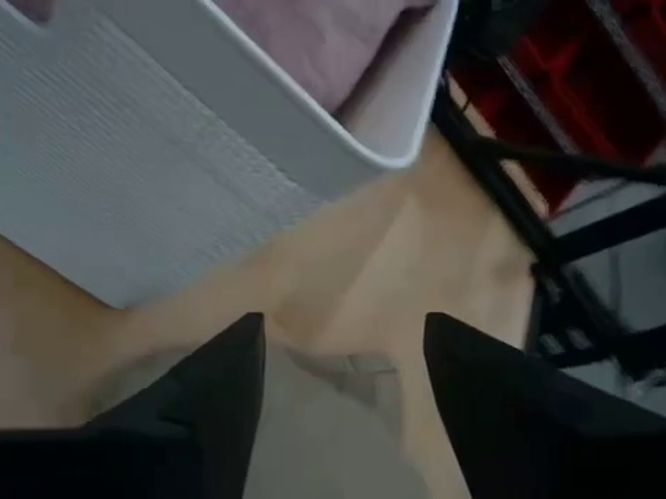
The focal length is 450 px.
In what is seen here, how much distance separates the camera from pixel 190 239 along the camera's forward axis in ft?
0.596

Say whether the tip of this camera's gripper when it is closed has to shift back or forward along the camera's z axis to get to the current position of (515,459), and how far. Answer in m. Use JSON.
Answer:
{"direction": "back", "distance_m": 0.039}

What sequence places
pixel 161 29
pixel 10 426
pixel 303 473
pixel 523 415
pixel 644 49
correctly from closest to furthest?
pixel 523 415 → pixel 161 29 → pixel 10 426 → pixel 303 473 → pixel 644 49

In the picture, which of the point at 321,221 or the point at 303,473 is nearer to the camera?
the point at 303,473

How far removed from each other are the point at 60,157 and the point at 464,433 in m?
0.171

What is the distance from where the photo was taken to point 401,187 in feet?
1.811

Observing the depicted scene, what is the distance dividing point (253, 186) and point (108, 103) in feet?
0.175

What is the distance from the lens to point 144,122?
0.142m

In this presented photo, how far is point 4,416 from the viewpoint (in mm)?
215

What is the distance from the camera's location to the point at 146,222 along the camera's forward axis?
18.4 cm

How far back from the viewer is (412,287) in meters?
0.490

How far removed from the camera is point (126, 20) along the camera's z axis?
0.115 m

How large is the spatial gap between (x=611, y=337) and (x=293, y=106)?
2.765ft

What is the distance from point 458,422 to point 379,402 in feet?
1.037

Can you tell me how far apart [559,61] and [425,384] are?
1.605 metres

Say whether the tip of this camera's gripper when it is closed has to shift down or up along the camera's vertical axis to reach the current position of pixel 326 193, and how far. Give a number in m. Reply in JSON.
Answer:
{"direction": "up", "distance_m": 0.037}

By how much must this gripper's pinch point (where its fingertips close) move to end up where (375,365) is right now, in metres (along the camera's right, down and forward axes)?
(0.034, 0.084, 0.294)

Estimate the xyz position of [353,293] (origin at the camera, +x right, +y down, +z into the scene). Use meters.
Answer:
(0.018, 0.041, 0.424)

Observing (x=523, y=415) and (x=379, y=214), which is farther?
(x=379, y=214)

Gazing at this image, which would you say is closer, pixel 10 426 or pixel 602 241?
pixel 10 426

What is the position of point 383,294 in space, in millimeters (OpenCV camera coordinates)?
(50, 45, 453)

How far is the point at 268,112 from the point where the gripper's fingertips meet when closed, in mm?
62

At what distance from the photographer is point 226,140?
0.136 m

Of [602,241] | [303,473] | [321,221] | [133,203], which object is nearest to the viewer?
[133,203]

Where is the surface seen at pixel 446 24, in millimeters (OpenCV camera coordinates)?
(56, -113, 228)

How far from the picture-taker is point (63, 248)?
22.5cm

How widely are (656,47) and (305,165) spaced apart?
194.5 cm
